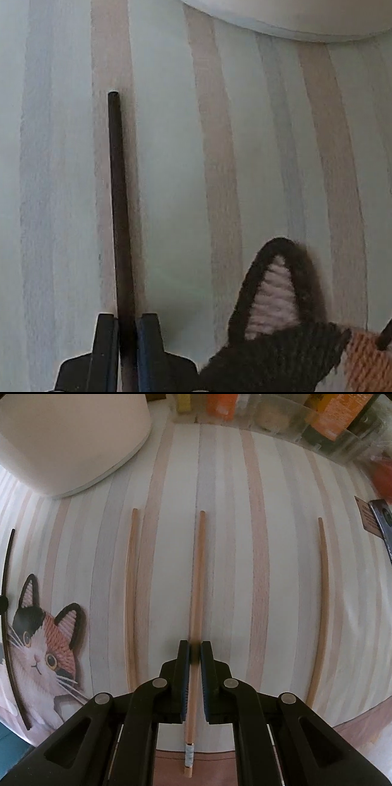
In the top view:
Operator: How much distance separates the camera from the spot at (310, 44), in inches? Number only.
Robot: 5.8
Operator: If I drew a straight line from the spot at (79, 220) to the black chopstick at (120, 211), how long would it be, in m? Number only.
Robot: 0.015
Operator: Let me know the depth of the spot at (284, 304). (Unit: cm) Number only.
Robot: 12.9
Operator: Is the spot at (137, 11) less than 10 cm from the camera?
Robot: No.
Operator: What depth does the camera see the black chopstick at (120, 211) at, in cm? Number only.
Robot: 13.1
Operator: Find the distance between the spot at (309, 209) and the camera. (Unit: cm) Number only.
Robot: 13.5
